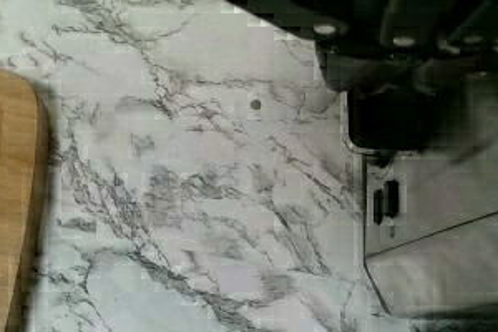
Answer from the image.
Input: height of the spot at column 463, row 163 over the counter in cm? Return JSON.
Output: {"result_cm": 12}
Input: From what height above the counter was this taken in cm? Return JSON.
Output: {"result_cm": 26}
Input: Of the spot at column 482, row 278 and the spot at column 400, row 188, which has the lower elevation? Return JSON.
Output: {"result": "spot at column 400, row 188"}
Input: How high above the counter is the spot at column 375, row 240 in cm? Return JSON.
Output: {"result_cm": 4}
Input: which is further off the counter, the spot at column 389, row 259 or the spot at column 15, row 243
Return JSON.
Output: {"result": "spot at column 389, row 259"}
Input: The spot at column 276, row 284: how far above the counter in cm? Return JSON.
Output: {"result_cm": 0}
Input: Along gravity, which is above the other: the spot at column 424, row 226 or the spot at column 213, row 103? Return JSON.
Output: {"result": "spot at column 424, row 226"}
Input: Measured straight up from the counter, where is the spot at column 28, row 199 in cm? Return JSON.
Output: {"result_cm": 2}
